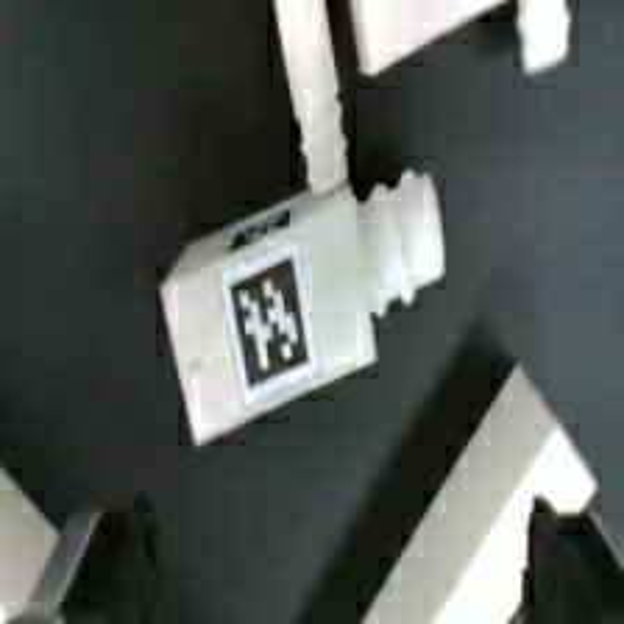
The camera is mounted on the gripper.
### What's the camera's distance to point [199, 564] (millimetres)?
182 mm

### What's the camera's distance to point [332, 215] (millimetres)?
130 mm

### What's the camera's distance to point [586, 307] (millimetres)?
167 mm

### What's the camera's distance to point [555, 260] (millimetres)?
164 mm

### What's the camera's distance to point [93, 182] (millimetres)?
156 mm

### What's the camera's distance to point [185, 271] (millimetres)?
137 mm

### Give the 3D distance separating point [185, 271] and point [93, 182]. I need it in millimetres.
47 mm

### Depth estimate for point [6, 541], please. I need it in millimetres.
164 mm

